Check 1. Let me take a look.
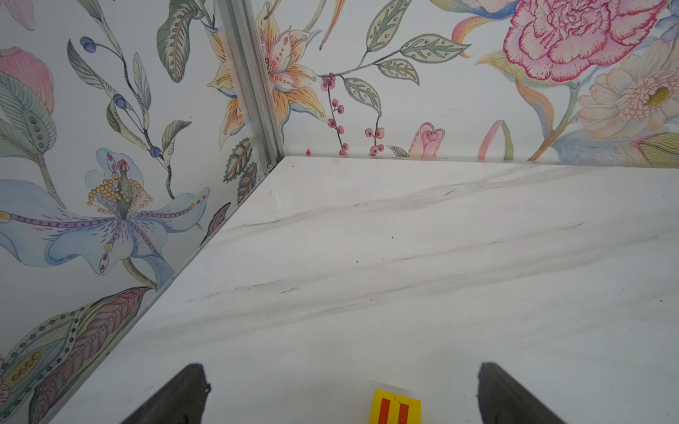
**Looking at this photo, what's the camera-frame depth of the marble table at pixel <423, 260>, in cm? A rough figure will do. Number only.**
27

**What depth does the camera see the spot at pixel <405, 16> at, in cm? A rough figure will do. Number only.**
39

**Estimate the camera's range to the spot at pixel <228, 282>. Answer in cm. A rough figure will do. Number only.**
27

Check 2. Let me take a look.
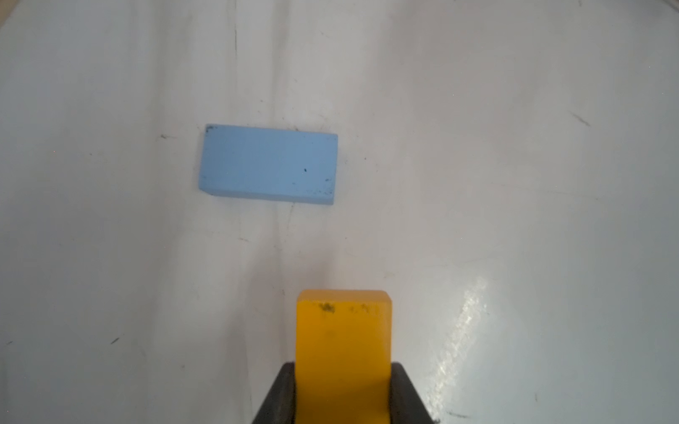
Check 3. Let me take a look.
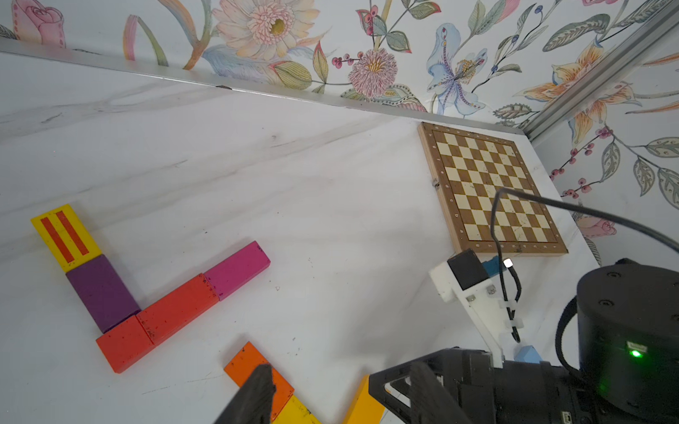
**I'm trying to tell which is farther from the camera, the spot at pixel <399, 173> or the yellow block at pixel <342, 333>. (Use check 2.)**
spot at pixel <399, 173>

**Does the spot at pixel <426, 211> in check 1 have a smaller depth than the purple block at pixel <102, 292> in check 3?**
no

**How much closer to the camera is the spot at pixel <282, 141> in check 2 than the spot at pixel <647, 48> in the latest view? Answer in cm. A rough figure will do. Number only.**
40

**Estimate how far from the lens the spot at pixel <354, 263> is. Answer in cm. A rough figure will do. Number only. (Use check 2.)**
14

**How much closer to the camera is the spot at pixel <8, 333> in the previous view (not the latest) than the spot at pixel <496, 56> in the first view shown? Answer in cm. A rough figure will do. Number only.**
25

